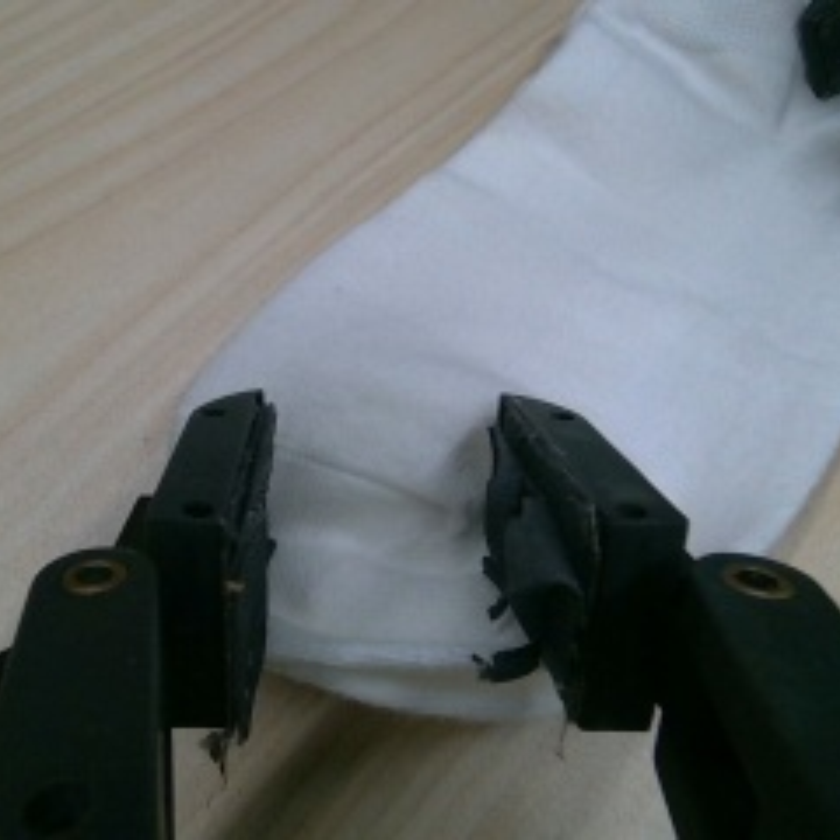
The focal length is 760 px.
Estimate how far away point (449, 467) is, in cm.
10.0
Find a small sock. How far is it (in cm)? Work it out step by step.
Position in the image: (645, 267)
Endpoints: (437, 170), (776, 534)
Apparent span = √((776 − 437)² + (534 − 170)²) = 497 px
Real span ≈ 8.3 cm
Depth = focal length × real span ÷ apparent span = 760 × 8.3 ÷ 497 = 12.7 cm
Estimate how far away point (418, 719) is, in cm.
9.3
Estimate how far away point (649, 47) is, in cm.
16.2
